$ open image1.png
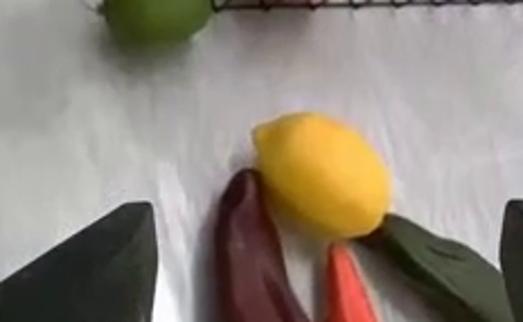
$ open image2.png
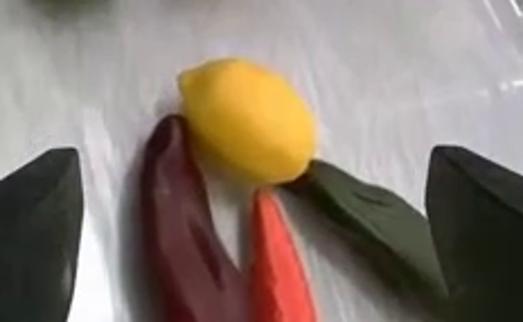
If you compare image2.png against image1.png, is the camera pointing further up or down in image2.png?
down
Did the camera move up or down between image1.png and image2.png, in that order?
down
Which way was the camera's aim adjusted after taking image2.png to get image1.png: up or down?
up
